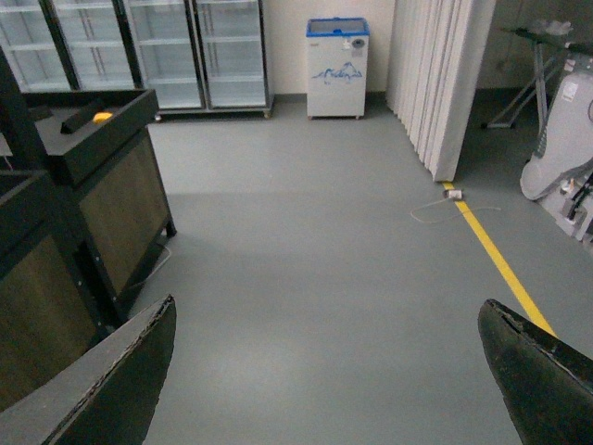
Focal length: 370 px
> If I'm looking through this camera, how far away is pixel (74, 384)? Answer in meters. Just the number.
0.066
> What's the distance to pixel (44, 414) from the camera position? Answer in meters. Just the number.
0.060
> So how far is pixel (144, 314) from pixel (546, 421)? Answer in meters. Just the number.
0.091
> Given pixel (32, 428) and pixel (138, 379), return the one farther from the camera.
pixel (138, 379)
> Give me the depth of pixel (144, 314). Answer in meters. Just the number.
0.086
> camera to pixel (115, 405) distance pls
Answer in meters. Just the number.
0.072
